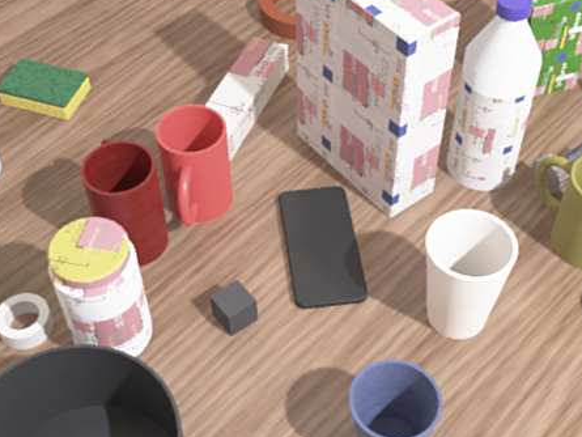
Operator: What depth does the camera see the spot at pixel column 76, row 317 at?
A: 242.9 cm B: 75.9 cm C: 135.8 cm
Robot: B: 75.9 cm
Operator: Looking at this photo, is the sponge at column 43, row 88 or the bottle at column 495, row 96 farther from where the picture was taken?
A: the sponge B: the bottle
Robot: A: the sponge
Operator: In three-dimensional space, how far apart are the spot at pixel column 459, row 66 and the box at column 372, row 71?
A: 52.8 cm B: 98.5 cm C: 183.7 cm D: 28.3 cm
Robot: D: 28.3 cm
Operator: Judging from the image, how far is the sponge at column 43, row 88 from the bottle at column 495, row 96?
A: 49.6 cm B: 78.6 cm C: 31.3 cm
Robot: A: 49.6 cm
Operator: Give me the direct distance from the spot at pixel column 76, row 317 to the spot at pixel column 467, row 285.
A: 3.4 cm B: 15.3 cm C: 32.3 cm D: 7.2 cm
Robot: C: 32.3 cm
